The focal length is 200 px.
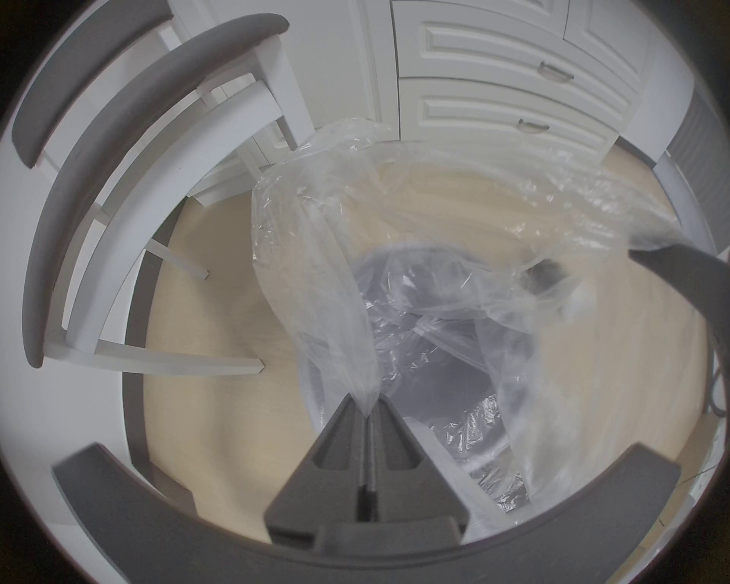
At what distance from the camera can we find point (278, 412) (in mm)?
381

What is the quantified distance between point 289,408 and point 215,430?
26.5 centimetres

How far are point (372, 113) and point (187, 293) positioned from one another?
776 millimetres

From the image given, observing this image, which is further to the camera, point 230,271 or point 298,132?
point 230,271

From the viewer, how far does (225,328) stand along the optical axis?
0.463 metres

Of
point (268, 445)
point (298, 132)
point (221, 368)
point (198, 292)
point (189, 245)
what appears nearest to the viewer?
point (298, 132)

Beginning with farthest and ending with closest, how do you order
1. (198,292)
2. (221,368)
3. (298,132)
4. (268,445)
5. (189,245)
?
(189,245) → (198,292) → (268,445) → (221,368) → (298,132)

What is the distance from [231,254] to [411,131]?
63.8cm

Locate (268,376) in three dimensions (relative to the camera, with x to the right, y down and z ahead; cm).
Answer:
(-22.4, 19.4, 40.9)

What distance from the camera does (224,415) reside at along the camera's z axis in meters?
0.393

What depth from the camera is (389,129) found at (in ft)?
1.406

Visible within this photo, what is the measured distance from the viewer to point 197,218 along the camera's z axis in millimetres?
637

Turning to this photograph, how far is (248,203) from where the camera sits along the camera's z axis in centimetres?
59.7

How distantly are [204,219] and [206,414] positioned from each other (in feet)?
2.290

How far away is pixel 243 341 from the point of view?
444 millimetres

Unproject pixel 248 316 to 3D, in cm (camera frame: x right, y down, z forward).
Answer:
(-29.8, 6.0, 46.2)

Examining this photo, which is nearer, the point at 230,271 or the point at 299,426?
the point at 299,426

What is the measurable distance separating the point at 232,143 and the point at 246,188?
2.094 ft

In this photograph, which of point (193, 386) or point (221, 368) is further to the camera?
point (193, 386)

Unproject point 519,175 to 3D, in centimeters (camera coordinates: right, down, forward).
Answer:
(50.8, -38.7, 48.2)

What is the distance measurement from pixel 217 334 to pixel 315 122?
62.7 cm

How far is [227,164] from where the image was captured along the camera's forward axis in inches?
18.87

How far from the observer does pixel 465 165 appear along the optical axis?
1.638ft
